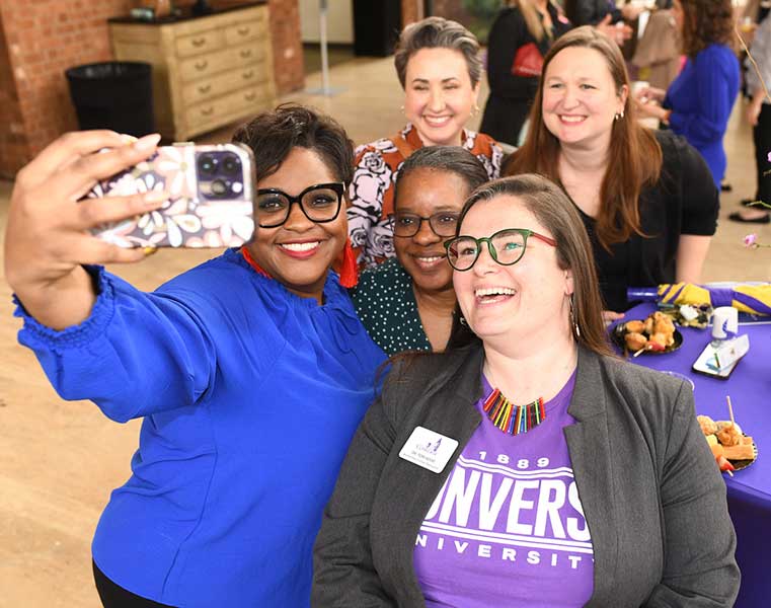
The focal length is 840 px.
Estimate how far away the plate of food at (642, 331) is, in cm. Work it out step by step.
Edge pixels: (616, 346), (677, 327)
True size ≈ 18.6 cm
Apparent size = √((677 - 616)² + (346 - 327)²) = 64 px
Depth = focal length · true size / apparent size = 840 · 18.6 / 64 = 244.1 cm
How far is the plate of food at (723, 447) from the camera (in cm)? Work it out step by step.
Edge pixels: (706, 415), (732, 472)
True size ≈ 14.1 cm
Apparent size = √((732 - 706)² + (472 - 415)²) = 63 px
Depth = focal length · true size / apparent size = 840 · 14.1 / 63 = 188.0 cm
